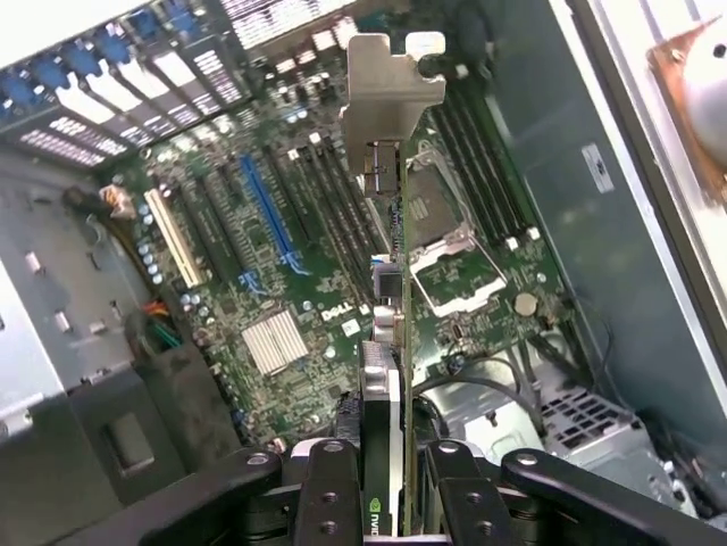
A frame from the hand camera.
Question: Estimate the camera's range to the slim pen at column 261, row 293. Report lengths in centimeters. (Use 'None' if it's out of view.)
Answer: None

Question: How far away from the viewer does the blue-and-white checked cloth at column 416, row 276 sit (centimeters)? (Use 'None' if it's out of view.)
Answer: None

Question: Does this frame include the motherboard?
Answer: yes

